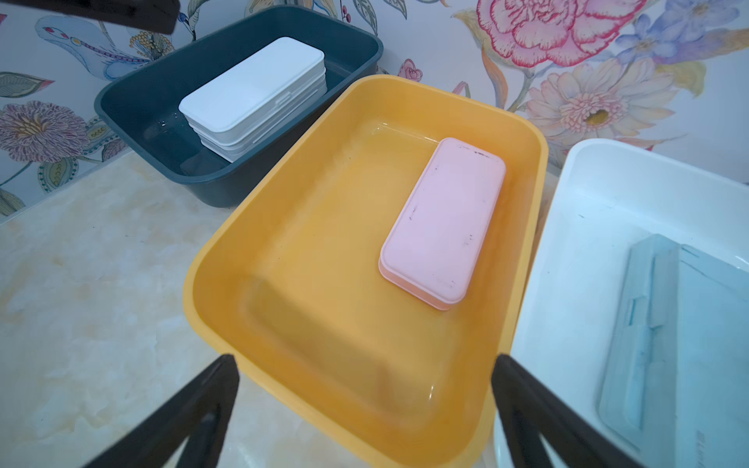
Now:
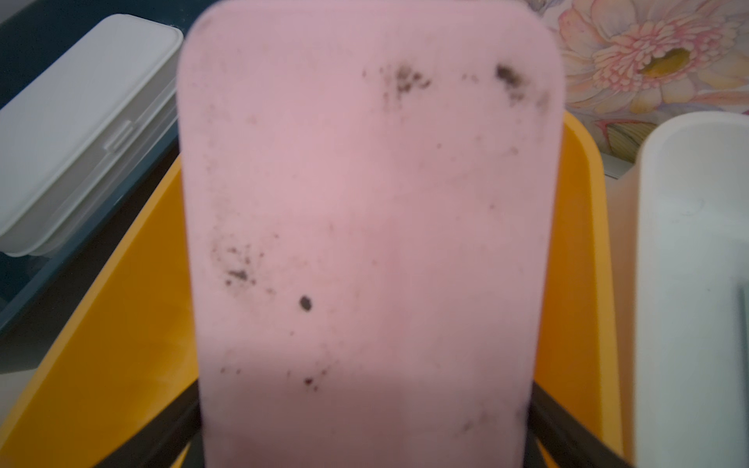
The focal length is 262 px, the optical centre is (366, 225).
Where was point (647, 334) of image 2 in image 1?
[551, 219]
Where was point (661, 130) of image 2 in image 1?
[581, 142]
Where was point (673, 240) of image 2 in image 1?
[595, 217]
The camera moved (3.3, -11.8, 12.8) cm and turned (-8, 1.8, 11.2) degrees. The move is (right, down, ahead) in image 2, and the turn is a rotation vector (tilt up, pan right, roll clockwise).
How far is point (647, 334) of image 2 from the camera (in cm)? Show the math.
Same point in image 1: (551, 219)
Lens distortion: small
With the camera's turn undone = (551, 219) rotated by (8, -1.8, -11.2) degrees = (535, 147)
Parallax in y = 147 − 334 = -187 px
Pixels from centre = 147 − 225 = -78 px
Depth = (focal length × move down − pixels from centre × move ahead) ÷ parallax = (262 × (-11.8) − (-78) × 12.8) ÷ (-187) = (-3091.6 − (-998.4)) ÷ (-187) = -2093.2 ÷ (-187) = 11.2 cm
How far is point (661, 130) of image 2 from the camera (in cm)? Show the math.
Same point in image 1: (581, 142)
Lens distortion: small
With the camera's turn undone = (581, 142) rotated by (8, -1.8, -11.2) degrees = (557, 60)
Parallax in x = 557 − 661 = -104 px
Pixels from centre = 557 − 366 = 191 px
Depth = (focal length × move right − pixels from centre × move ahead) ÷ parallax = (262 × 3.3 − 191 × 12.8) ÷ (-104) = (864.6 − 2444.8) ÷ (-104) = -1580.2 ÷ (-104) = 15.2 cm
